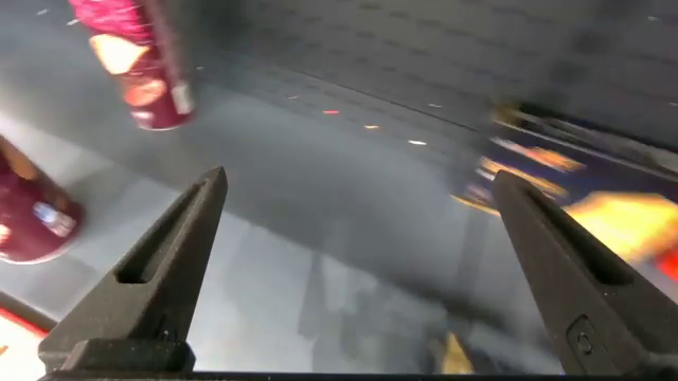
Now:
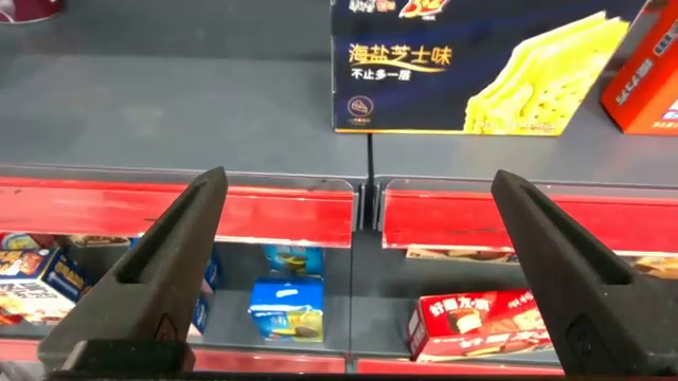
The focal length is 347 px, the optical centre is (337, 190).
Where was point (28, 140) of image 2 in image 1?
hidden
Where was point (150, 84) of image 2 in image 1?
[237, 267]
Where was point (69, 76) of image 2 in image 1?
hidden
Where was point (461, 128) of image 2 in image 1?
out of view
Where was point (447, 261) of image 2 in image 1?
out of view
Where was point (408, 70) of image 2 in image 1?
out of view
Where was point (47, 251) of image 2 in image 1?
hidden
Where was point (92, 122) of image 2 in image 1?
hidden
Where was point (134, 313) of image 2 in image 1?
on the gripper
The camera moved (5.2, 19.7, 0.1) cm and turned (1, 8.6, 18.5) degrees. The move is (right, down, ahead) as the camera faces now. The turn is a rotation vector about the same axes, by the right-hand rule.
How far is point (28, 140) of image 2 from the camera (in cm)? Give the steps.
In image 1: hidden, so can't triangulate
Depth ~ 24.7 cm
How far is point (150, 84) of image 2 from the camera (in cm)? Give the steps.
In image 1: (237, 267)
Lens distortion: small
With the camera's turn undone = (237, 267) rotated by (-1, -8.6, -18.5) degrees = (211, 315)
Parallax in y = 315 - 84 = 231 px
Pixels from centre = 315 - 190 = 125 px
Depth = (focal length * move down - pixels from centre * move ahead) / parallax = (347 * 19.7 - 125 * 0.1) / 231 = (6835.9 - 12.5) / 231 = 6823.4 / 231 = 29.5 cm
